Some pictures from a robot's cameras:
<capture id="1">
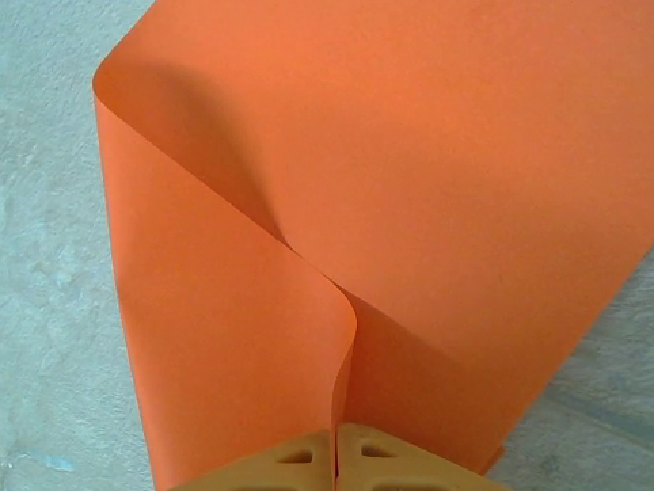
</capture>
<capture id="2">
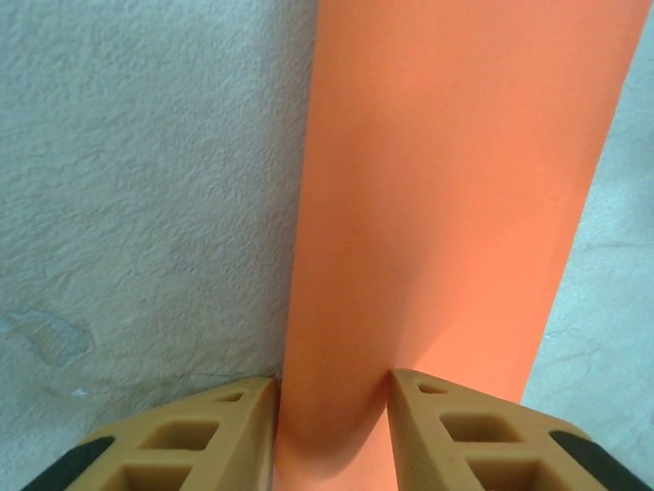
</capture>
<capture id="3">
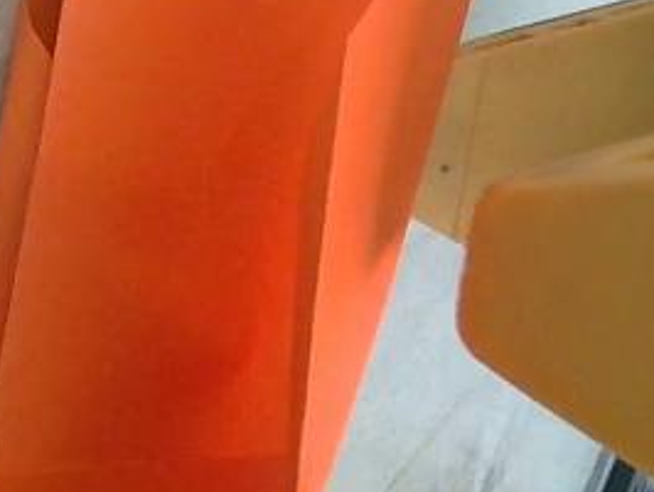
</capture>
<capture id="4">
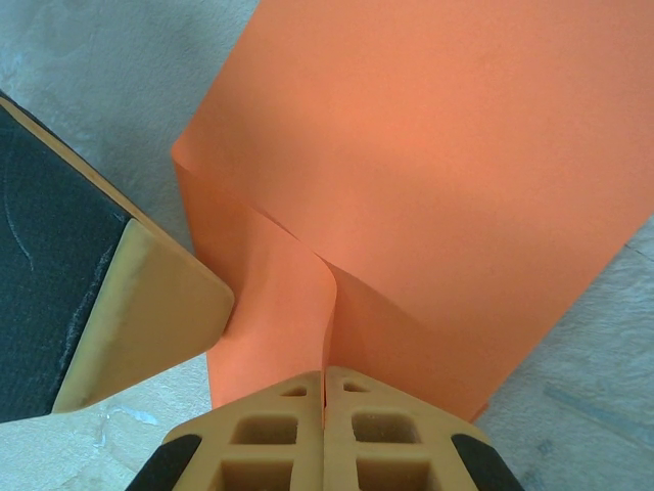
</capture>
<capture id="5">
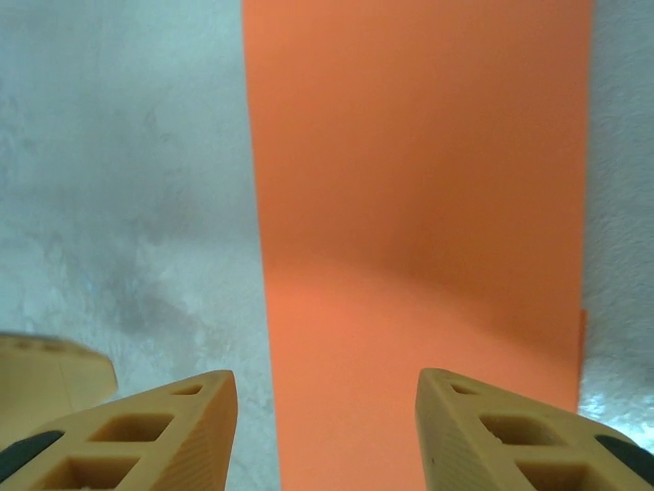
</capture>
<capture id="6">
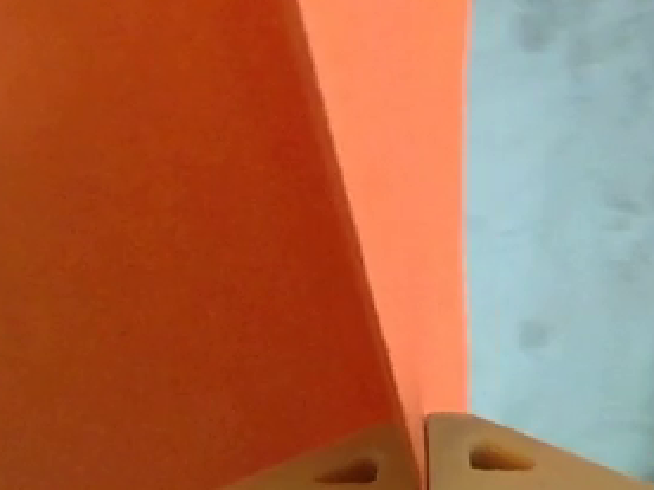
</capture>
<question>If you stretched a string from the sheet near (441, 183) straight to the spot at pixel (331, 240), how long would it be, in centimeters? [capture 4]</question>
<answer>2.8cm.</answer>
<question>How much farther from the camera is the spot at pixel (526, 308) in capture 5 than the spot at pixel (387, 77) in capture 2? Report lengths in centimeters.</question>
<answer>3.8cm.</answer>
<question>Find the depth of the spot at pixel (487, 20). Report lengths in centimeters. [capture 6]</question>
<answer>44.7cm.</answer>
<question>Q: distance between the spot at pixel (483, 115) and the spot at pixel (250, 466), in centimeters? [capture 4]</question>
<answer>7.6cm.</answer>
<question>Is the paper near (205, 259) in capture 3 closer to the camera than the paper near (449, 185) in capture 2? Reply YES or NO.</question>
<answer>NO.</answer>
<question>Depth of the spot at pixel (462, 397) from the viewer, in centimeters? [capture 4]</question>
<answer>8.3cm.</answer>
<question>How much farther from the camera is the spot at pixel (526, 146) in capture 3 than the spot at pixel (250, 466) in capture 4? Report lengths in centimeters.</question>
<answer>8.6cm.</answer>
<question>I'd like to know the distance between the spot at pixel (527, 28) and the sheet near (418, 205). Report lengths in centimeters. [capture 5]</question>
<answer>5.3cm.</answer>
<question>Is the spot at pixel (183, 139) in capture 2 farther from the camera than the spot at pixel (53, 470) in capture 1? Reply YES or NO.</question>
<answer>NO.</answer>
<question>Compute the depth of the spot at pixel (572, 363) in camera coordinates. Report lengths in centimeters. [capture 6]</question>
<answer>44.1cm.</answer>
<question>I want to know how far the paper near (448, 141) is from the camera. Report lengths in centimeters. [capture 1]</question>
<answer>8.7cm.</answer>
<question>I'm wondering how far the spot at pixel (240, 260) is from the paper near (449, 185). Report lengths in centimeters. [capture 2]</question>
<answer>4.8cm.</answer>
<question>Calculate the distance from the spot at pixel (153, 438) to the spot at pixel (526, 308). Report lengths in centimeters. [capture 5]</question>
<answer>9.6cm.</answer>
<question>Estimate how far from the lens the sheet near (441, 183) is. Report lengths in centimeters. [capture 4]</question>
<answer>8.5cm.</answer>
